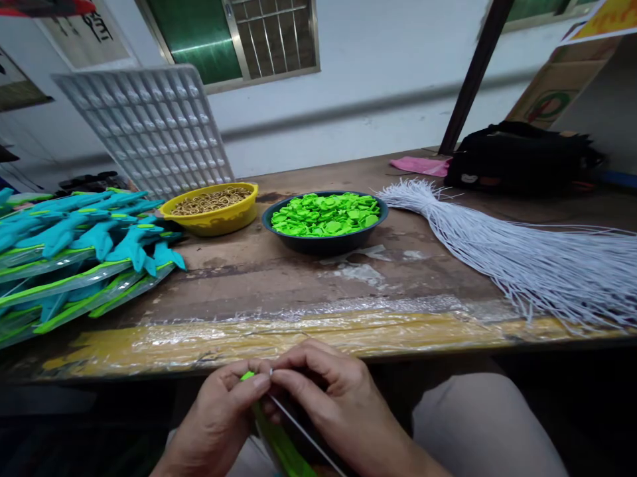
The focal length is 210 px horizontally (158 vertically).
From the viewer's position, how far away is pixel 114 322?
342 mm

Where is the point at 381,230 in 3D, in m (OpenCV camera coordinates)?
(0.153, -0.026, 0.562)

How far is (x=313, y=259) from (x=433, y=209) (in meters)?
0.339

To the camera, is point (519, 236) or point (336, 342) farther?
point (519, 236)

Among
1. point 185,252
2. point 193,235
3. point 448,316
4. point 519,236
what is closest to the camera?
point 448,316

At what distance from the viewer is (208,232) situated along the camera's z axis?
0.573 metres

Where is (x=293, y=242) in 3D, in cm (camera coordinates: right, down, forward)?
(-6.6, 1.5, 52.7)

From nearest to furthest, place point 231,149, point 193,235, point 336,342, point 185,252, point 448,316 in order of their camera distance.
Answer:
point 336,342 → point 448,316 → point 185,252 → point 193,235 → point 231,149

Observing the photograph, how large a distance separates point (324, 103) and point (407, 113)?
833mm

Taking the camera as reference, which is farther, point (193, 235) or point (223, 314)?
point (193, 235)

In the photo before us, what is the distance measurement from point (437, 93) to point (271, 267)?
9.075ft

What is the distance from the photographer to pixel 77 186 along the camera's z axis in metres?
1.537

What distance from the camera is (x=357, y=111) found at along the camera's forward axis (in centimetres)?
198.6

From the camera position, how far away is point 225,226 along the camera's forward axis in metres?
0.562

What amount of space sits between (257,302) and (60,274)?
0.471 metres

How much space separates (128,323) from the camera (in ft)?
1.113

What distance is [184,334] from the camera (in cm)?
31.6

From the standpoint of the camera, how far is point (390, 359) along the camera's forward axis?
30.2cm

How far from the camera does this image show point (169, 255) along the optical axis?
47.4 cm

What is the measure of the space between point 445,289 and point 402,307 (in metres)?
0.089

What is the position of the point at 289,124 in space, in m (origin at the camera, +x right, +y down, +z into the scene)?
(-0.275, -1.403, 1.887)

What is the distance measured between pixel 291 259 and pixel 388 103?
2394 millimetres

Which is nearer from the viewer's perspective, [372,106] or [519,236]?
[519,236]
